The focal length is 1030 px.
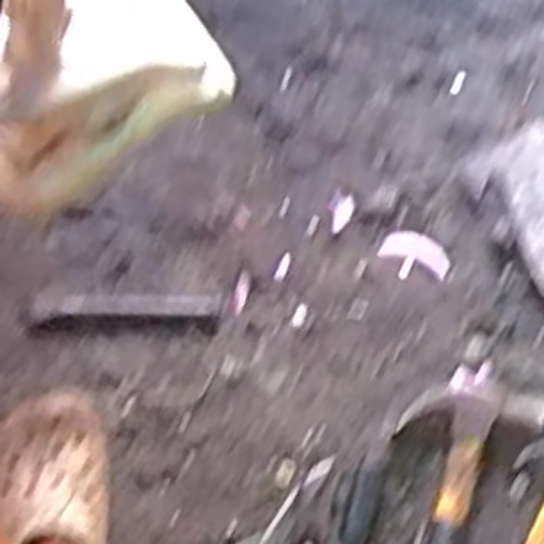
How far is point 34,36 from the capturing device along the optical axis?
464mm

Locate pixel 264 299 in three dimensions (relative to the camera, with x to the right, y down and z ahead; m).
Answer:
(-0.007, 0.026, 0.957)

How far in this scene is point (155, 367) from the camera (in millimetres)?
924

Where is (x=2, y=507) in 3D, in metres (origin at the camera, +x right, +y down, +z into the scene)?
(-0.219, 0.191, 0.829)

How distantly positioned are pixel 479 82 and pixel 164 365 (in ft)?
1.394

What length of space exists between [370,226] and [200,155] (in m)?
0.178

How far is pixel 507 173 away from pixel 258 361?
30.2cm

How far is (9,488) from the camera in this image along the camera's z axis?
2.780 feet

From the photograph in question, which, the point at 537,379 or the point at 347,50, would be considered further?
the point at 347,50

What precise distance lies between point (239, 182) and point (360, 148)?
0.124 meters

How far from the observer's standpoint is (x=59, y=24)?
466mm

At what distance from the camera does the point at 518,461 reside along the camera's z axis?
90.0cm

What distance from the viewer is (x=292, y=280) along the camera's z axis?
0.962 metres

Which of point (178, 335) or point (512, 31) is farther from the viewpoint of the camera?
point (512, 31)

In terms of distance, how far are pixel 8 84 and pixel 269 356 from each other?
0.505 m

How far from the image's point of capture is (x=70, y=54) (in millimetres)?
488

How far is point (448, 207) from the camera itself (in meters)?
0.993

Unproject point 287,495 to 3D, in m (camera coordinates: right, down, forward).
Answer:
(0.013, 0.194, 0.884)

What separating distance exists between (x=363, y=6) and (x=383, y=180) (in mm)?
190

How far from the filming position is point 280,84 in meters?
1.026
